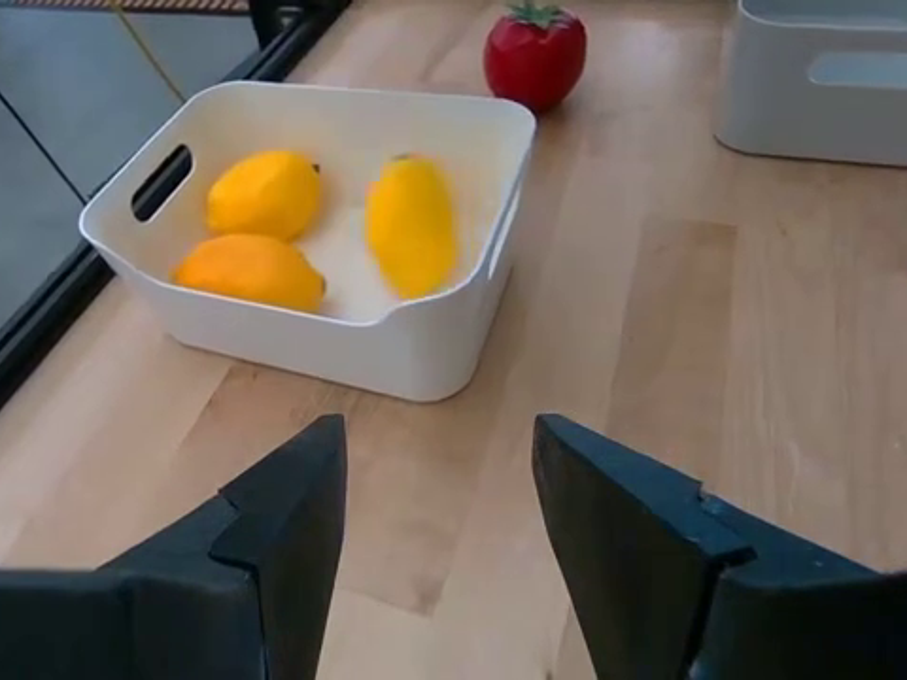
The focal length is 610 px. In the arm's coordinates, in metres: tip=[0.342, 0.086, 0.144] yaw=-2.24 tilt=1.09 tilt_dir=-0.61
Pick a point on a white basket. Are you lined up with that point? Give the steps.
White basket: at (386, 346)
Going straight down, the gripper lands at: (466, 676)
Gap right in the picture ≈ -0.022 m
Gap up in the picture ≈ 0.115 m
Picture right, in the arm's axes = (cos(yaw), sin(yaw)) = (cos(-2.24), sin(-2.24)) = (-0.620, -0.784)
Picture up, in the arm's axes = (-sin(yaw), cos(yaw)) = (0.784, -0.620)
Move = gap right × picture right + gap up × picture up = -0.022 × (-0.620, -0.784) + 0.115 × (0.784, -0.620) = (0.104, -0.054) m
New position = tip + move = (0.342, 0.086) + (0.104, -0.054) = (0.446, 0.032) m
Distance to move = √(0.104² + (-0.054)²) = 0.117 m
Lined up (within 0.02 m)? 0.117 ≥ 0.02, so no
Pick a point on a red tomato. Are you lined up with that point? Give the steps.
Red tomato: at (537, 36)
Going straight down, the gripper lands at: (466, 676)
Gap right in the picture ≈ 0.079 m
Gap up in the picture ≈ 0.345 m
Picture right, in the arm's axes = (cos(yaw), sin(yaw)) = (cos(-2.24), sin(-2.24)) = (-0.620, -0.784)
Picture up, in the arm's axes = (-sin(yaw), cos(yaw)) = (0.784, -0.620)
Move = gap right × picture right + gap up × picture up = 0.079 × (-0.620, -0.784) + 0.345 × (0.784, -0.620) = (0.222, -0.276) m
New position = tip + move = (0.342, 0.086) + (0.222, -0.276) = (0.564, -0.190) m
Distance to move = √(0.222² + (-0.276)²) = 0.354 m
Lined up (within 0.02 m)? 0.354 ≥ 0.02, so no
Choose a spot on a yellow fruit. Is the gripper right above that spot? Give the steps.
Yellow fruit: at (252, 267)
Going straight down, the gripper lands at: (466, 676)
Gap right in the picture ≈ -0.086 m
Gap up in the picture ≈ 0.167 m
Picture right, in the arm's axes = (cos(yaw), sin(yaw)) = (cos(-2.24), sin(-2.24)) = (-0.620, -0.784)
Picture up, in the arm's axes = (-sin(yaw), cos(yaw)) = (0.784, -0.620)
Move = gap right × picture right + gap up × picture up = -0.086 × (-0.620, -0.784) + 0.167 × (0.784, -0.620) = (0.184, -0.036) m
New position = tip + move = (0.342, 0.086) + (0.184, -0.036) = (0.526, 0.050) m
Distance to move = √(0.184² + (-0.036)²) = 0.187 m
Lined up (within 0.02 m)? 0.187 ≥ 0.02, so no
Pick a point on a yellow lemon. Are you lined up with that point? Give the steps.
Yellow lemon: at (410, 216)
Going straight down, the gripper lands at: (466, 676)
Gap right in the picture ≈ -0.009 m
Gap up in the picture ≈ 0.198 m
Picture right, in the arm's axes = (cos(yaw), sin(yaw)) = (cos(-2.24), sin(-2.24)) = (-0.620, -0.784)
Picture up, in the arm's axes = (-sin(yaw), cos(yaw)) = (0.784, -0.620)
Move = gap right × picture right + gap up × picture up = -0.009 × (-0.620, -0.784) + 0.198 × (0.784, -0.620) = (0.161, -0.116) m
New position = tip + move = (0.342, 0.086) + (0.161, -0.116) = (0.503, -0.030) m
Distance to move = √(0.161² + (-0.116)²) = 0.198 m
Lined up (within 0.02 m)? 0.198 ≥ 0.02, so no
